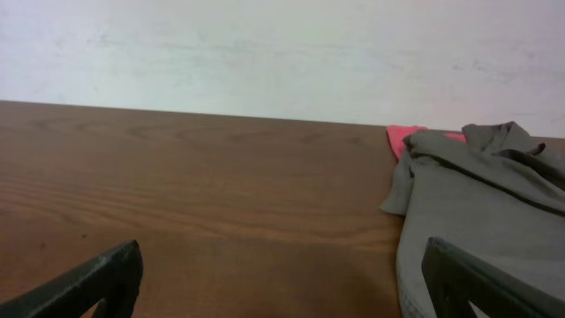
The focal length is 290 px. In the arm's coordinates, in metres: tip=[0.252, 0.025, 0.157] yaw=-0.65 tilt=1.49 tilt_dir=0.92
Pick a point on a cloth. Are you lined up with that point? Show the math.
Cloth: pixel (478, 194)
Going straight down, the gripper lands: below the picture
Error right in the picture ~ 0.231 m
Error up in the picture ~ 0.206 m
Picture right, in the arm's axes = (cos(yaw), sin(yaw)) = (cos(-0.65), sin(-0.65)) = (0.796, -0.605)
Picture up, in the arm's axes = (-sin(yaw), cos(yaw)) = (0.605, 0.796)
Move = error right * picture right + error up * picture up = 0.231 * (0.796, -0.605) + 0.206 * (0.605, 0.796) = (0.309, 0.024) m
Target = tip + move = (0.252, 0.025) + (0.309, 0.024) = (0.561, 0.049) m
Length of the move = sqrt(0.309**2 + 0.024**2) = 0.310 m
Lined up (within 0.02 m)? 0.310 >= 0.02, so no
